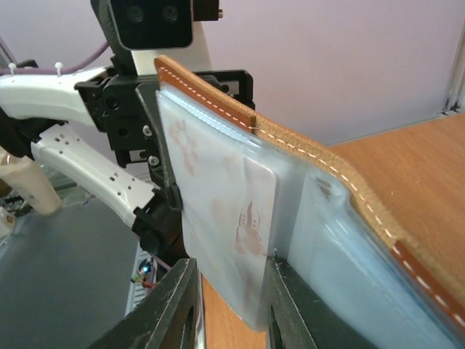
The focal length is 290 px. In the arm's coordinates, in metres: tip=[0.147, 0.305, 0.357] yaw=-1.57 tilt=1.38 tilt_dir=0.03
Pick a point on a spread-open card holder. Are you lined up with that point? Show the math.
Spread-open card holder: pixel (267, 192)
Spot straight below the gripper: (243, 309)
Error right in the picture: about 0.015 m
Error up in the picture: about 0.005 m
Picture right, in the arm's axes = (cos(yaw), sin(yaw)) = (cos(-1.57), sin(-1.57)) = (0.001, -1.000)
Picture up, in the arm's axes = (-sin(yaw), cos(yaw)) = (1.000, 0.001)
Move = error right * picture right + error up * picture up = 0.015 * (0.001, -1.000) + 0.005 * (1.000, 0.001) = (0.005, -0.015) m
Goal = tip + move = (0.147, 0.305) + (0.005, -0.015) = (0.152, 0.290) m
Length of the move = sqrt(0.005^2 + (-0.015)^2) = 0.016 m
Lined up (within 0.02 m)? 0.016 < 0.02, so yes
